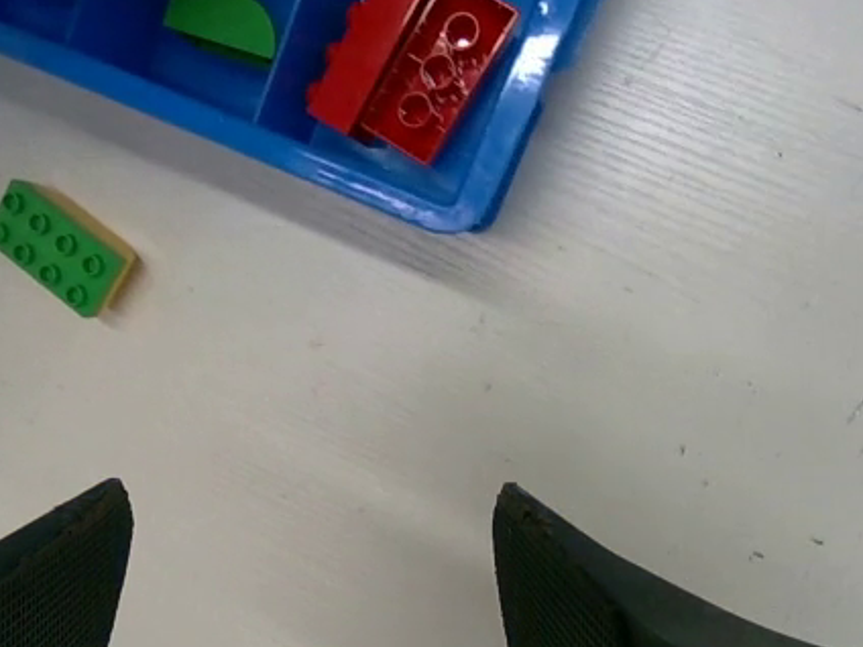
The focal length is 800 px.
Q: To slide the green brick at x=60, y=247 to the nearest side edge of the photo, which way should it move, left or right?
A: Left
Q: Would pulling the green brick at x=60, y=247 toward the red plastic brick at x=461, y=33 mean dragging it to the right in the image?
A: Yes
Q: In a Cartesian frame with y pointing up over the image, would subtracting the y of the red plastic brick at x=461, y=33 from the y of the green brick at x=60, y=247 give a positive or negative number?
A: Negative
